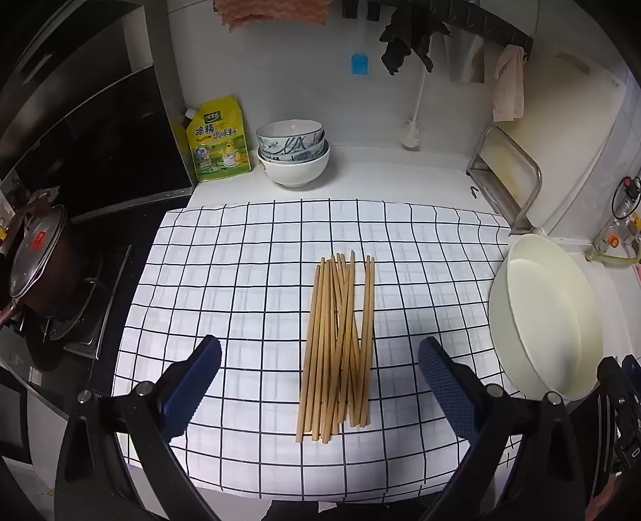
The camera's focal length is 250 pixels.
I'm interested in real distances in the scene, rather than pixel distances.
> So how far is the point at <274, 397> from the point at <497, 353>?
About 313 mm
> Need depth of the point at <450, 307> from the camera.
About 324 mm
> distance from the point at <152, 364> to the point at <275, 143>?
About 380 mm
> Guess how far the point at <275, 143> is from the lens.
About 353 mm
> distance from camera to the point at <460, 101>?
About 378 mm
